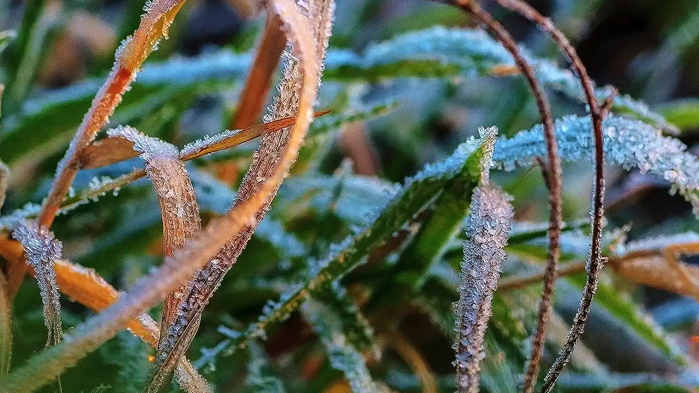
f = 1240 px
Weighing the dried leaf at (177, 260) against the green grass blade at (358, 246) for camera distance, the nearer is the dried leaf.
The thin brown twig at (554, 200) lies at roughly 18.3 centimeters from the camera.
The estimated width of the green grass blade at (358, 246) is 0.4 centimeters.
The 3D distance between the thin brown twig at (554, 200) and the green grass blade at (358, 246) comes to 4.7 centimeters.
